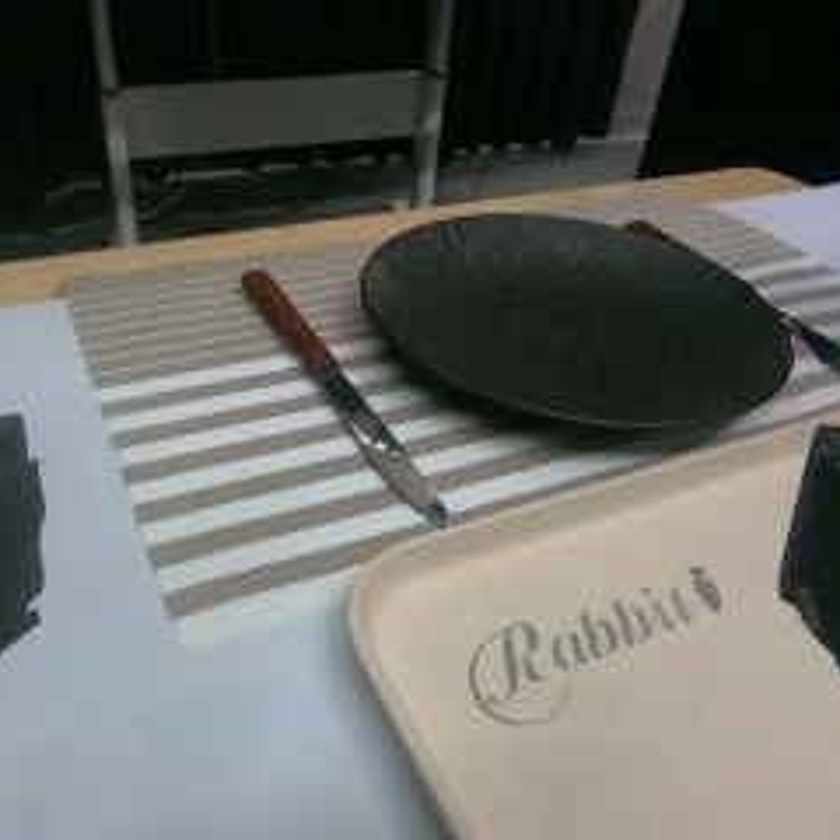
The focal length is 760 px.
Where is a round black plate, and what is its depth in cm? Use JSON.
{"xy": [558, 313], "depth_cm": 39.7}
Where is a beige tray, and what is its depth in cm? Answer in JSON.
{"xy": [708, 736], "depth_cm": 21.6}
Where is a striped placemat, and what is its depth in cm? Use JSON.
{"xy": [271, 512], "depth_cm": 28.3}
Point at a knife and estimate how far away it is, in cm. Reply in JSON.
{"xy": [372, 435], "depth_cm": 31.8}
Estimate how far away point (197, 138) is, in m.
1.721
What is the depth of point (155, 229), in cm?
194.2
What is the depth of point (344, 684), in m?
0.228
